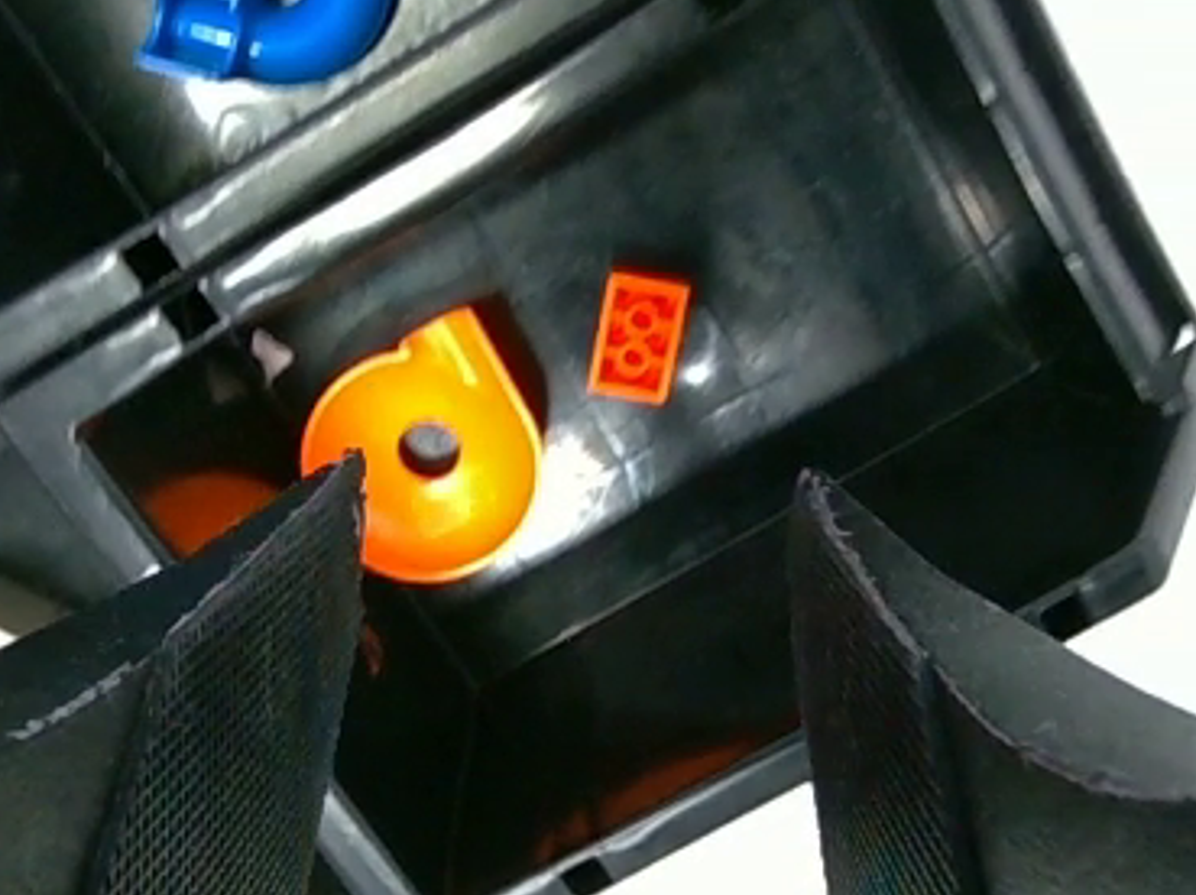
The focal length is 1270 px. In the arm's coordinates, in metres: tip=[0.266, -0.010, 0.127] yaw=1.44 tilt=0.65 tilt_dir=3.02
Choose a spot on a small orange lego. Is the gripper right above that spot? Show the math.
Small orange lego: pixel (643, 316)
Going straight down, the gripper lands at: (600, 300)
Offset right in the picture ≈ 0.008 m
Offset up in the picture ≈ -0.003 m
Picture right, in the arm's axes = (cos(yaw), sin(yaw)) = (cos(1.44), sin(1.44)) = (0.130, 0.991)
Picture up, in the arm's axes = (-sin(yaw), cos(yaw)) = (-0.991, 0.130)
Move = offset right × picture right + offset up × picture up = 0.008 × (0.130, 0.991) + (-0.003) × (-0.991, 0.130) = (0.004, 0.008) m
Goal = tip + move = (0.266, -0.010) + (0.004, 0.008) = (0.270, -0.002) m
Distance to move = √(0.004² + 0.008²) = 0.009 m
Lined up (within 0.02 m)? 0.009 < 0.02, so yes
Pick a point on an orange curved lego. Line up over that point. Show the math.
Orange curved lego: pixel (442, 517)
Going straight down, the gripper lands at: (600, 300)
Offset right in the picture ≈ -0.032 m
Offset up in the picture ≈ -0.043 m
Picture right, in the arm's axes = (cos(yaw), sin(yaw)) = (cos(1.44), sin(1.44)) = (0.130, 0.991)
Picture up, in the arm's axes = (-sin(yaw), cos(yaw)) = (-0.991, 0.130)
Move = offset right × picture right + offset up × picture up = -0.032 × (0.130, 0.991) + (-0.043) × (-0.991, 0.130) = (0.038, -0.037) m
Goal = tip + move = (0.266, -0.010) + (0.038, -0.037) = (0.304, -0.047) m
Distance to move = √(0.038² + (-0.037)²) = 0.053 m
Lined up before moving (within 0.02 m)? 0.053 ≥ 0.02, so no
